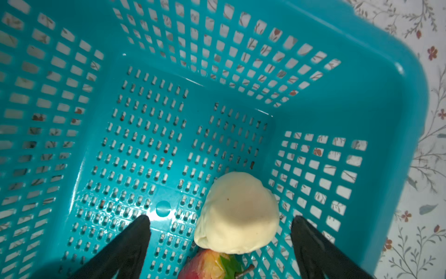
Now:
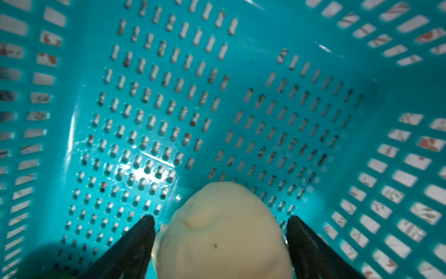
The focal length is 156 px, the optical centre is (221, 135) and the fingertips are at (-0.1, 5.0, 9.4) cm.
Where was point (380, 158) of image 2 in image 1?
[280, 159]
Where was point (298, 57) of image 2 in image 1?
[225, 106]
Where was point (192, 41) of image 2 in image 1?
[162, 102]
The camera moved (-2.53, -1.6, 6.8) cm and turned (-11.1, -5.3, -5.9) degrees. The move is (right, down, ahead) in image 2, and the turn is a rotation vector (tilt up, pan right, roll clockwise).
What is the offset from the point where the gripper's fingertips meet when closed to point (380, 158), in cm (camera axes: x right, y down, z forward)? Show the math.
Same point in image 1: (280, 159)
Lens distortion: small
Corrected for the turn = (280, 159) rotated by (11.1, 5.3, 5.9) degrees = (295, 136)
Disparity in x = 295 - 380 = -85 px
Pixels from centre = 295 - 221 = 74 px
Depth = (focal length × move right - pixels from centre × move ahead) / disparity = (156 × (-2.53) - 74 × 6.8) / (-85) = (-394.68 - 503.2) / (-85) = -897.88 / (-85) = 10.6 cm
Right of the camera = (x - centre x) × depth / focal length = (380 - 221) × 10.6 / 156 = 10.8 cm
Down from the camera = (y - centre y) × depth / focal length = (158 - 135) × 10.6 / 156 = 1.6 cm
Offset = (right, down, depth) - fingertips = (10.8, 1.6, 10.6) - (-0.1, 5.0, 9.4) = (10.9, -3.4, 1.2) cm
Is that point where the fingertips would close? no
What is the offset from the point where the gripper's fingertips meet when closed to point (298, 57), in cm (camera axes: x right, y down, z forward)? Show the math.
Same point in image 1: (225, 106)
Lens distortion: small
Corrected for the turn = (225, 106) rotated by (11.1, 5.3, 5.9) degrees = (245, 74)
Disparity in x = 245 - 298 = -53 px
Pixels from centre = 245 - 221 = 24 px
Depth = (focal length × move right - pixels from centre × move ahead) / disparity = (156 × (-2.53) - 24 × 6.8) / (-53) = (-394.68 - 163.2) / (-53) = -557.88 / (-53) = 10.5 cm
Right of the camera ≈ 5.2 cm
Down from the camera ≈ -4.9 cm
Offset = (right, down, depth) - fingertips = (5.2, -4.9, 10.5) - (-0.1, 5.0, 9.4) = (5.3, -9.9, 1.1) cm
Is that point where the fingertips would close? no
